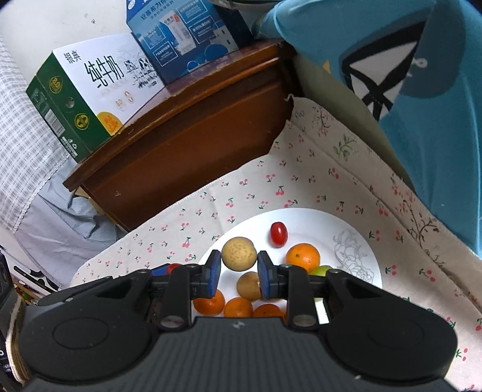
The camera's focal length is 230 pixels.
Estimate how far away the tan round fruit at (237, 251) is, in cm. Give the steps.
True span ≈ 2.4 cm
Opposite edges: (231, 238), (246, 270)
Span in pixels = √((246 - 231)² + (270 - 238)²) = 35 px
Distance from the camera = focal length · true span / span in pixels = 230 · 2.4 / 35 = 15.8 cm
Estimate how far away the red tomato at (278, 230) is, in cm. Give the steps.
True span ≈ 2.8 cm
Opposite edges: (278, 222), (278, 247)
Span in pixels = 247 - 222 = 25 px
Distance from the camera = focal length · true span / span in pixels = 230 · 2.8 / 25 = 25.8 cm
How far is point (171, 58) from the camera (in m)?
0.466
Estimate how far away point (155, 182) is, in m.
0.409
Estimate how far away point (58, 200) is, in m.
0.507
